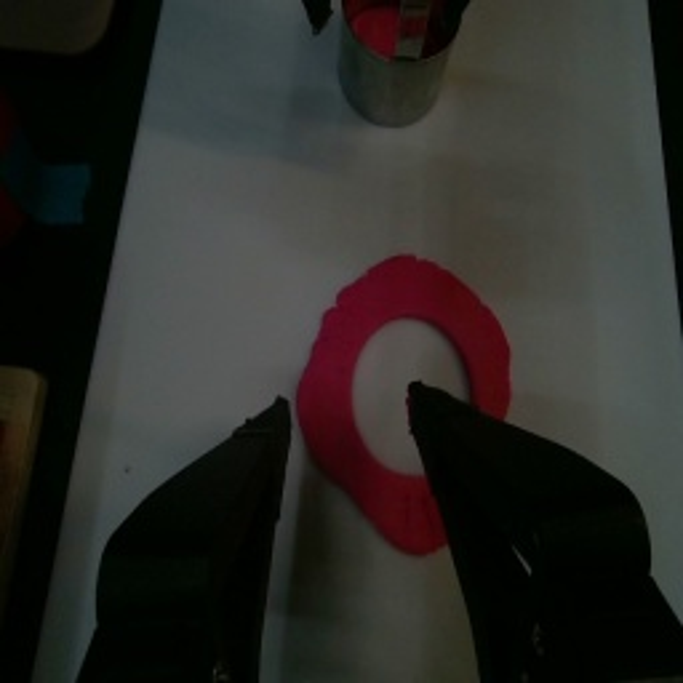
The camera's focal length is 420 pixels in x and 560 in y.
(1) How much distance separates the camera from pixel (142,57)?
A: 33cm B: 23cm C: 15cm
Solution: B: 23cm
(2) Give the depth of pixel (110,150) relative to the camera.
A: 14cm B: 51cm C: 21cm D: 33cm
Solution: C: 21cm
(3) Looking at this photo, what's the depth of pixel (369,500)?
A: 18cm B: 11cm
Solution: A: 18cm
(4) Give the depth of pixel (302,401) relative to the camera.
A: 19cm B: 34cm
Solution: A: 19cm
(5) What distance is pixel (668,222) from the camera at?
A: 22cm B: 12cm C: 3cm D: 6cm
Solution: A: 22cm
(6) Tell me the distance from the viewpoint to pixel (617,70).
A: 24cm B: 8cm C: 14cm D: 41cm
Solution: A: 24cm
